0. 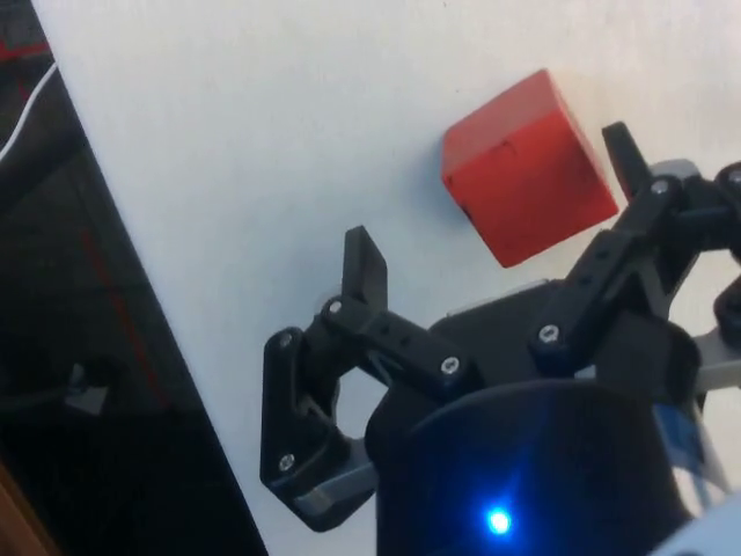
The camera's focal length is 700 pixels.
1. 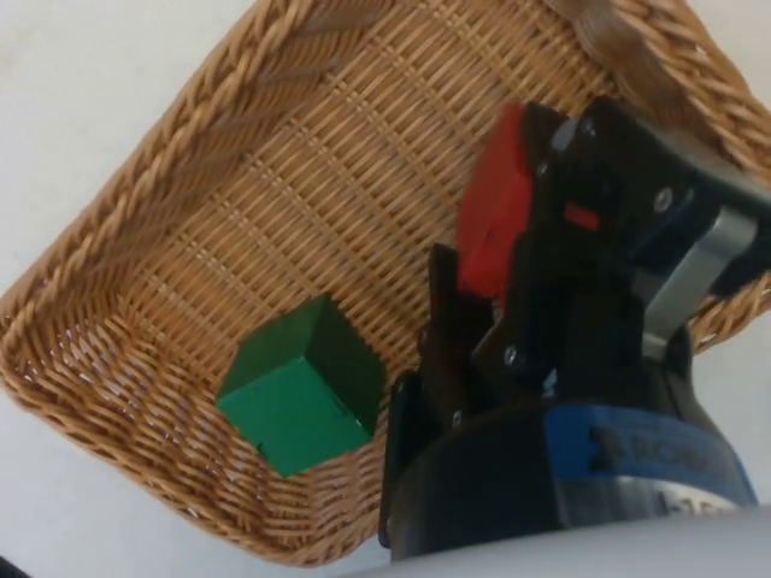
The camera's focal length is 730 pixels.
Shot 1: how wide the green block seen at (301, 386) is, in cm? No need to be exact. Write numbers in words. seven centimetres
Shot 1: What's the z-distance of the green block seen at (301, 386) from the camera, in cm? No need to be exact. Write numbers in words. thirty centimetres
